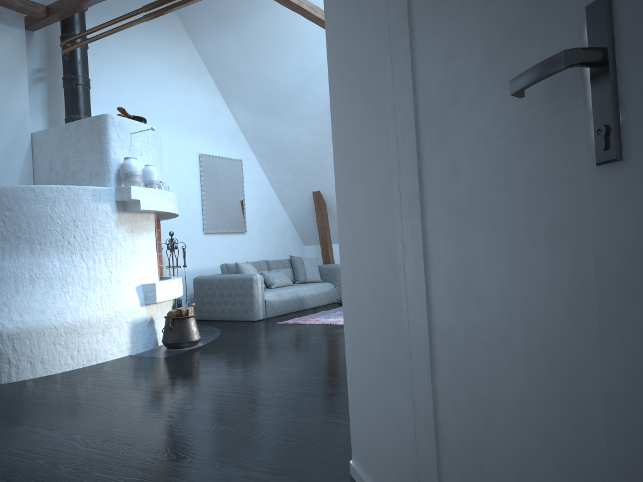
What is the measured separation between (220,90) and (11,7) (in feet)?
11.5

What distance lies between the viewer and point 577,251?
0.81 metres

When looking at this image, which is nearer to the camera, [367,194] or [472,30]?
[472,30]

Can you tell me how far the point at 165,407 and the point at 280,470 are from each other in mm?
1308

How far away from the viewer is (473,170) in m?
1.10

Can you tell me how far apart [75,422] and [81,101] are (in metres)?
4.10

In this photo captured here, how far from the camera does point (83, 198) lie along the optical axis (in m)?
5.05

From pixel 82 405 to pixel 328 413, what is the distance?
5.31 ft

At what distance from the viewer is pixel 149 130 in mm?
5887

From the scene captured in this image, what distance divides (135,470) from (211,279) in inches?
207

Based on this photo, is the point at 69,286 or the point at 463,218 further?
the point at 69,286

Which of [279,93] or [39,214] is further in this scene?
[279,93]

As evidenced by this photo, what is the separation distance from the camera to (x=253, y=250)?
9.26 meters

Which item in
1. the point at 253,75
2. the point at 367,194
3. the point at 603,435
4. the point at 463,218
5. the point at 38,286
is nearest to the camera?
the point at 603,435

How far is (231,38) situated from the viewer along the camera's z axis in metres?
8.03

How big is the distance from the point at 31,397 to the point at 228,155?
18.5ft

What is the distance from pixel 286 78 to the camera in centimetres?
815

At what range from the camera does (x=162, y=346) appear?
569 centimetres

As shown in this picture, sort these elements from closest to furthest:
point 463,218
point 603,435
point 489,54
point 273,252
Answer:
point 603,435
point 489,54
point 463,218
point 273,252

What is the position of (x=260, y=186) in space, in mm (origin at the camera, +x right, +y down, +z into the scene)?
(-1047, -939, 9522)

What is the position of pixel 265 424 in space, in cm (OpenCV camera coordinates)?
(-29, 95, 289)

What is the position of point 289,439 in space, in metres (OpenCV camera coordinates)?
(-0.15, 0.94, 2.64)

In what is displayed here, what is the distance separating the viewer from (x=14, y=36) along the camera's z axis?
5816mm
